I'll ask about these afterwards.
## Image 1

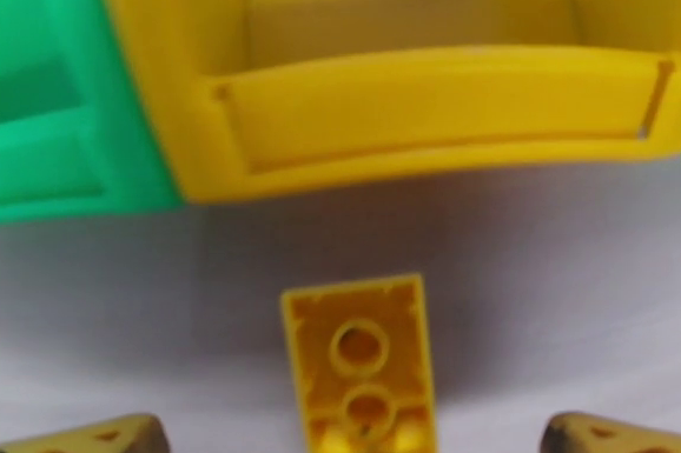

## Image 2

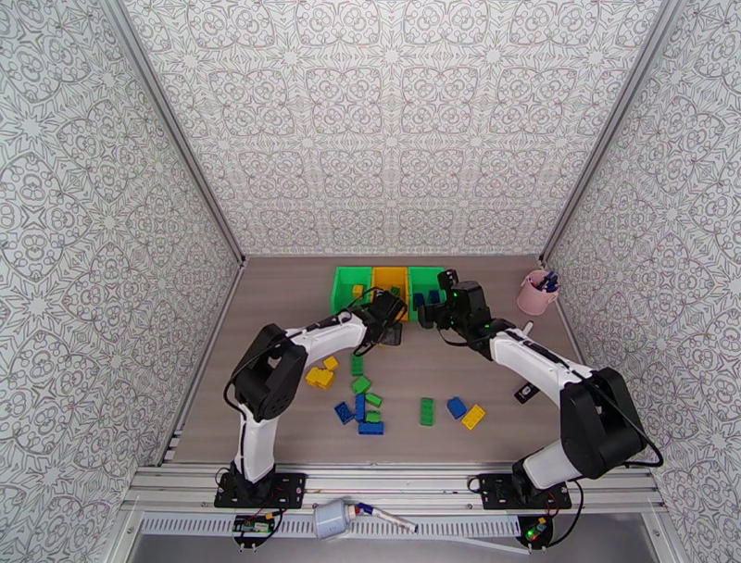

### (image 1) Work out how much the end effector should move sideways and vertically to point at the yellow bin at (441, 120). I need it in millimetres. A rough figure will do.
16 millimeters right, then 57 millimeters up

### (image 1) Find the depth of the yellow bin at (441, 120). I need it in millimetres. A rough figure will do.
92 millimeters

